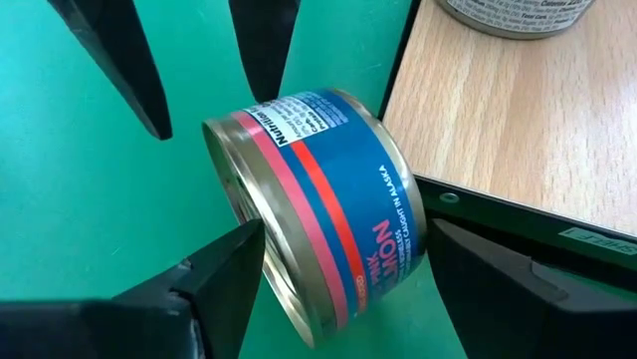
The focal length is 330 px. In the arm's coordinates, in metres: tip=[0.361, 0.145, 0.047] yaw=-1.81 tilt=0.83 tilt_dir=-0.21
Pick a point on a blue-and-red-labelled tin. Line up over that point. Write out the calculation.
Blue-and-red-labelled tin: pixel (313, 170)
Where the gripper would land: (349, 235)
Gap right in the picture ≈ -0.011 m
Gap up in the picture ≈ 0.010 m
Picture right, in the arm's axes = (cos(yaw), sin(yaw)) = (cos(-1.81), sin(-1.81)) = (-0.237, -0.972)
Picture up, in the arm's axes = (-sin(yaw), cos(yaw)) = (0.972, -0.237)
Move = gap right × picture right + gap up × picture up = -0.011 × (-0.237, -0.972) + 0.010 × (0.972, -0.237) = (0.012, 0.008) m
Target = tip + move = (0.361, 0.145) + (0.012, 0.008) = (0.373, 0.153) m
Distance to move = √(0.012² + 0.008²) = 0.014 m
Lined up before the move (within 0.02 m)? 0.014 < 0.02, so yes
